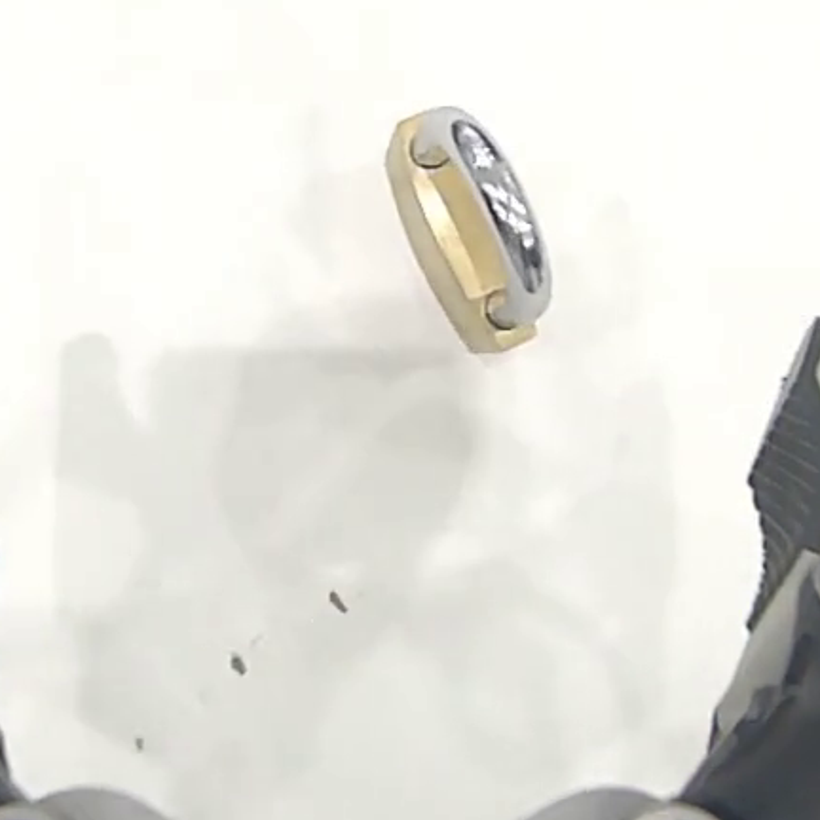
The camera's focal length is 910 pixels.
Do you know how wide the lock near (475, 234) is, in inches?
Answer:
0.9 inches
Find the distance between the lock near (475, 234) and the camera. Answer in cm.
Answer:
Close to 16.0 centimeters.
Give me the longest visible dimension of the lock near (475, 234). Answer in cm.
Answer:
It's about 4.5 centimeters long.
